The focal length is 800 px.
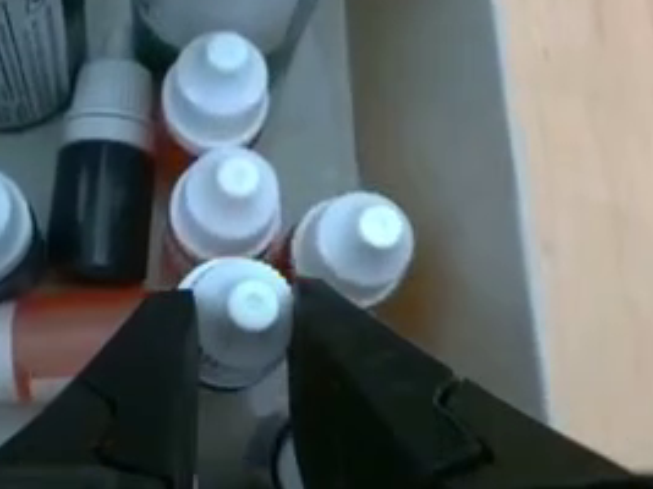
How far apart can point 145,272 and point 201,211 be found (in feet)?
0.112

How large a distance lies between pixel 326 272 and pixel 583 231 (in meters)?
0.084

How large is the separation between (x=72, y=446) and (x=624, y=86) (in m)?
0.159

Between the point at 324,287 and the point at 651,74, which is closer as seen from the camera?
the point at 324,287

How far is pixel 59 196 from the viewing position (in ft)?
0.446

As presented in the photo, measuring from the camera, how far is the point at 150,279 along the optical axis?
14.5cm

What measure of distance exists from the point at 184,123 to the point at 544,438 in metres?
0.078

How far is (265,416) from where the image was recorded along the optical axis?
146 millimetres

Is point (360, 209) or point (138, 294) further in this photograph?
point (138, 294)

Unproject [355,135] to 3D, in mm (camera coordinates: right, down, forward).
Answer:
(5, -23, 168)

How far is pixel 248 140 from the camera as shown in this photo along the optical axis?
0.434 ft

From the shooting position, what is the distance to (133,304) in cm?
13.4

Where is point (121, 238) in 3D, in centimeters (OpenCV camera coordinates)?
(-3.6, -0.1, 13.5)

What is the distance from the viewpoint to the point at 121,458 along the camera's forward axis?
6.0cm

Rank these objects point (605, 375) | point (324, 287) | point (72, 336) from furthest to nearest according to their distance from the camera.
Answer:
point (605, 375) → point (72, 336) → point (324, 287)

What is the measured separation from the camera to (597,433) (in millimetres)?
170

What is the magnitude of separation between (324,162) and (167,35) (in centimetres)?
4.6

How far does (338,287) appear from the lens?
11.3cm

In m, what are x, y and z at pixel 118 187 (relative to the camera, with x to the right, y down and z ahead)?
(-0.037, -0.010, 0.136)

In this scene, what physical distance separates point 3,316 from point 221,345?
5.0 cm

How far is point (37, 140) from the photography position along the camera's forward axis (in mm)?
151

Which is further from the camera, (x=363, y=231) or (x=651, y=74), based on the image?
(x=651, y=74)

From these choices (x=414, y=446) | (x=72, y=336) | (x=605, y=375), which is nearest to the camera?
(x=414, y=446)
